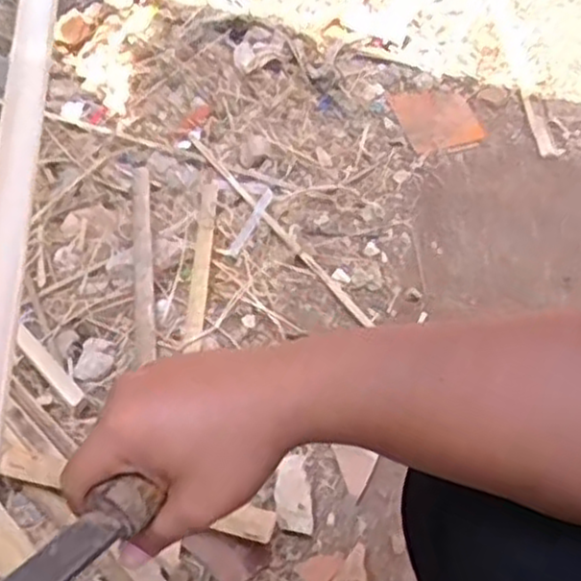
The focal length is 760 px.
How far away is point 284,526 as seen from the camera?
2.768ft

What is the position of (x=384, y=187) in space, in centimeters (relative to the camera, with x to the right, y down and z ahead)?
(14.7, -16.0, 118.8)

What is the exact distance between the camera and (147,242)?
1084 millimetres

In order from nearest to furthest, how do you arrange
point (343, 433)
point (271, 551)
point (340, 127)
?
1. point (343, 433)
2. point (271, 551)
3. point (340, 127)

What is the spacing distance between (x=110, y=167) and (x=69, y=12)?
467 mm

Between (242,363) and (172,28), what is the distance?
118.4 centimetres

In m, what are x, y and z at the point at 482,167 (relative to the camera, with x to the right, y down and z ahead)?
(0.297, -0.190, 1.170)

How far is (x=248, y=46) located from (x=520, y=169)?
497 millimetres

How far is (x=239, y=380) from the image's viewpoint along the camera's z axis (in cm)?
37.2

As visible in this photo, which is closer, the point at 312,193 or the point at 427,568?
the point at 427,568

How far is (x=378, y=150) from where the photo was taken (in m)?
1.248

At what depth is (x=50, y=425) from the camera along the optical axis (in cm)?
91.8

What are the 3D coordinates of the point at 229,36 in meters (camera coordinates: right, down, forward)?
(-0.107, -0.446, 1.362)

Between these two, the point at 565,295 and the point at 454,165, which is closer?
the point at 565,295

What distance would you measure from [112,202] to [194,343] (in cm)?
29.6

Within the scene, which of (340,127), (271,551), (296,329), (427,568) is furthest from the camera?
(340,127)

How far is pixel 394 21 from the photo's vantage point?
4.718 feet

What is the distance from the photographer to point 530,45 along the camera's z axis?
1436mm

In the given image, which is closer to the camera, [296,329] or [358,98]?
[296,329]

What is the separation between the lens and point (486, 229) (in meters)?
1.090

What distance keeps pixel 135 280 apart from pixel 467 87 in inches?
27.22

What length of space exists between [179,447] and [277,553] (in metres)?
0.509

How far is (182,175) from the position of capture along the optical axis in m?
1.178
